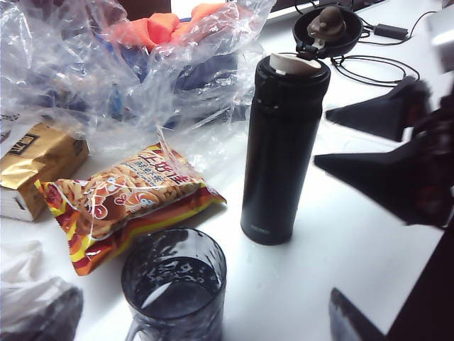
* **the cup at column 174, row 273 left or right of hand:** Left
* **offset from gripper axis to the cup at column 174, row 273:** Left 4.5 cm, down 14.2 cm
